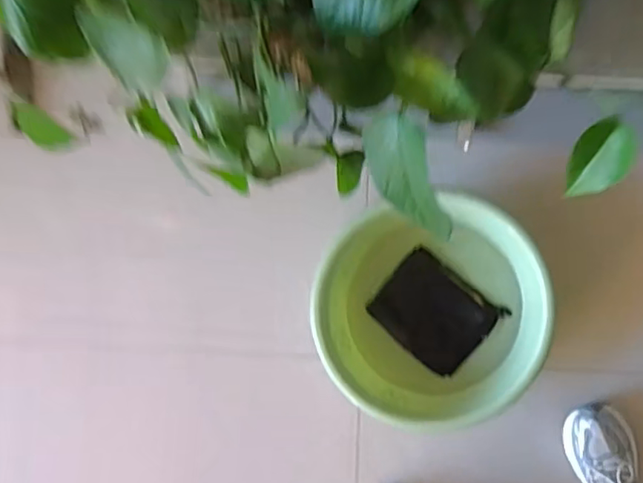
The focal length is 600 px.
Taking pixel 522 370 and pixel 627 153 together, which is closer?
pixel 627 153

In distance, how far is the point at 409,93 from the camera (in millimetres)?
384

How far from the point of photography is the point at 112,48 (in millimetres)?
398

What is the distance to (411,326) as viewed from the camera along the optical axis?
3.250 feet

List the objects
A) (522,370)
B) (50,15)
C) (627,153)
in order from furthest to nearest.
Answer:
1. (522,370)
2. (50,15)
3. (627,153)

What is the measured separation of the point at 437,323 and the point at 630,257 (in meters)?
0.35

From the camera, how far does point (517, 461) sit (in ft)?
3.21

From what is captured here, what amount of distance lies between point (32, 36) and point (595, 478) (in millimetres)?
893

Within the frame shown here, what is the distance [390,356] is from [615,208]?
44.8 centimetres

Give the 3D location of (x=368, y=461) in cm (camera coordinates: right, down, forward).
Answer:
(8.8, 39.3, 102.8)

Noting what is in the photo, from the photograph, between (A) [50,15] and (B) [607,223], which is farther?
(B) [607,223]

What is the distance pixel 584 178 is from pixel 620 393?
30.19 inches

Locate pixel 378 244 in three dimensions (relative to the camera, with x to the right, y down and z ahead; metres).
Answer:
(0.100, 0.009, 0.980)

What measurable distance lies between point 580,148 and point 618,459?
2.364 ft

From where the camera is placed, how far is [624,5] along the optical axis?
513 mm

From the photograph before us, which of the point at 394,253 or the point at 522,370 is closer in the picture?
the point at 522,370

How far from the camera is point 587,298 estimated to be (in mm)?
954

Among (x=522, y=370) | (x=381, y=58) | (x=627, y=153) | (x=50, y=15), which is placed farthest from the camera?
(x=522, y=370)

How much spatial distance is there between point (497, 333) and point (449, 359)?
0.09m

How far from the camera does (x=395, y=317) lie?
1.00 metres

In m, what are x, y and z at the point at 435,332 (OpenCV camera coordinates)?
(0.196, 0.155, 0.975)

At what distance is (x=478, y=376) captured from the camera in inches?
37.20

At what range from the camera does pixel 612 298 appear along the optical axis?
0.95 meters
